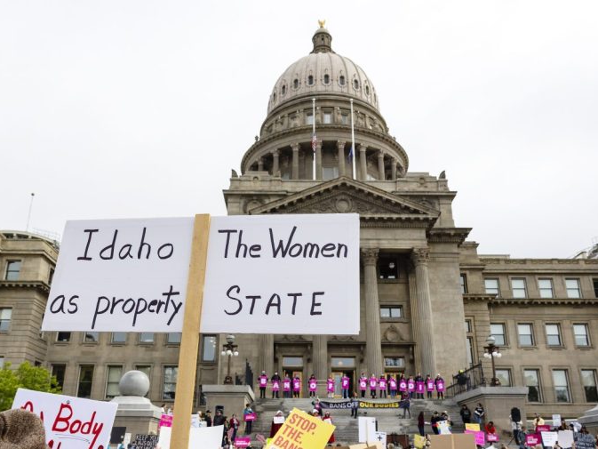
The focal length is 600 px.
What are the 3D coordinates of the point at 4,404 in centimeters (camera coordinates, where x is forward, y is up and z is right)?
(3871, -1166, -1912)

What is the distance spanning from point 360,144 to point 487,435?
4509 centimetres

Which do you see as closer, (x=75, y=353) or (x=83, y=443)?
(x=83, y=443)

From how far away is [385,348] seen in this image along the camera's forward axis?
45.6 m

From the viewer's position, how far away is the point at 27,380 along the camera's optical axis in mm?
41179

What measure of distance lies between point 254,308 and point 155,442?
1369cm

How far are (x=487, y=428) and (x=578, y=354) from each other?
3363 cm

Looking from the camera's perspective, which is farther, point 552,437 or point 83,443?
point 552,437

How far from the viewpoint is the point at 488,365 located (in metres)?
53.7

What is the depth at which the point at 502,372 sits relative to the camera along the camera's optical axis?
55.0 m

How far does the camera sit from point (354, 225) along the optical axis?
5.35 meters

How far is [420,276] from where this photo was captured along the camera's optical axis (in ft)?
151

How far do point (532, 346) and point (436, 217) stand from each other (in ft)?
61.9

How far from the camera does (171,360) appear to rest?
52133mm

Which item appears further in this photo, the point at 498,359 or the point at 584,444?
the point at 498,359

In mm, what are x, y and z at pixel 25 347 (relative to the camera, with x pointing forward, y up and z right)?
(48203, -9919, -22148)

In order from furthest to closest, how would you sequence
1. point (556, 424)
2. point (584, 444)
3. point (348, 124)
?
point (348, 124) → point (556, 424) → point (584, 444)

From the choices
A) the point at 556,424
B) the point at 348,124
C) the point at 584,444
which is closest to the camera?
the point at 584,444

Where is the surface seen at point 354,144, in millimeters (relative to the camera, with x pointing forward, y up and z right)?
(68513, 9197, 6435)

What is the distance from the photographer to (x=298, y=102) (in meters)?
75.0

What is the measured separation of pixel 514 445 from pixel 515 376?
89.7 feet

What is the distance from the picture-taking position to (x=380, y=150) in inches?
2720

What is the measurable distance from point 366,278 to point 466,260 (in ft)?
54.1
